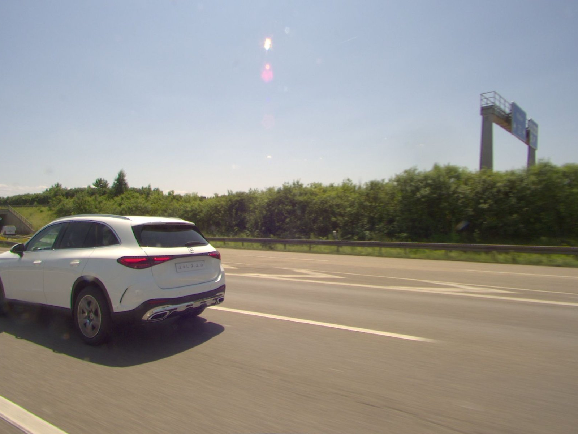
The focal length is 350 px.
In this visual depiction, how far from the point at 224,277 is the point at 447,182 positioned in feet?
66.3

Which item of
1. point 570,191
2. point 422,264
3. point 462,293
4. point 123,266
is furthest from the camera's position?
point 570,191

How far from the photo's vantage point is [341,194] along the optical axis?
87.5 ft

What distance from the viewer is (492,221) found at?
21811mm

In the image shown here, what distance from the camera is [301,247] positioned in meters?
25.1

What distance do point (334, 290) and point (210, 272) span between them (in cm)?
537

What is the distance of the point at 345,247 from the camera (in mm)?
21979

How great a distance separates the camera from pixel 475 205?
20.0 metres

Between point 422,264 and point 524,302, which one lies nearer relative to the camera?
point 524,302

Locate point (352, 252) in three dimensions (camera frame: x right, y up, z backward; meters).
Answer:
(3.54, -1.96, -20.16)

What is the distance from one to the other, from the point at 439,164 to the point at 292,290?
679 inches

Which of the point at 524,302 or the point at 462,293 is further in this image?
the point at 462,293

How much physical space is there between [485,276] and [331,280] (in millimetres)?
4964

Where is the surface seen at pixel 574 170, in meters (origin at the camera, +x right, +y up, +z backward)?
(13.90, 2.17, -18.28)

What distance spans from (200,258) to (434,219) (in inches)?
854

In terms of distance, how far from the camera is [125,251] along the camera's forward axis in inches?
167

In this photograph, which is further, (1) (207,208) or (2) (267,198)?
(1) (207,208)

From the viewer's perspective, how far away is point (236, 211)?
34.2 metres

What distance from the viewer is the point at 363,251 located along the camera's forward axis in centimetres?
2093

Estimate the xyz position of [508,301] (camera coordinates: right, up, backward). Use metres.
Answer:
(4.47, -1.65, -7.51)

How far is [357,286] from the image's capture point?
9269 mm

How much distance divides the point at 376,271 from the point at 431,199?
11.0 metres

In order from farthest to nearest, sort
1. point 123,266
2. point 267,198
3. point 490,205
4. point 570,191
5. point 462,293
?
point 267,198 > point 490,205 > point 570,191 > point 462,293 > point 123,266
